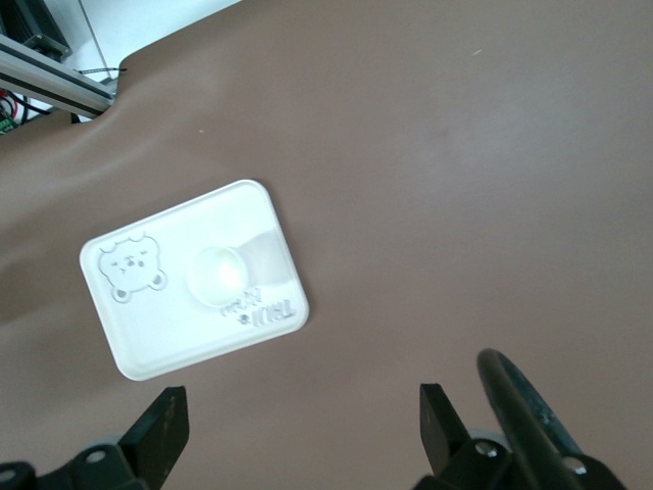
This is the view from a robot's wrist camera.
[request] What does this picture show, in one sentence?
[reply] A gripper's view of a white bear-decorated tray with a pale round object on it, resting on a brown surface.
[request] Tell me if the tray at pixel column 164, row 337 is nearer to the camera than 43 centimeters. True or false?
[reply] false
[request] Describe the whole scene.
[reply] A white rounded rectangular tray with a bear drawing and some lettering lies on a plain brown surface, with a pale, round translucent object on it. Two black gripper fingers reach in from the bottom edge, the right one with a thick black loop beside it. In the top left corner, a metal rail and some wires are visible past the edge of the brown surface.
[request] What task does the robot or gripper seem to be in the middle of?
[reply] Possibly handling items on a tray
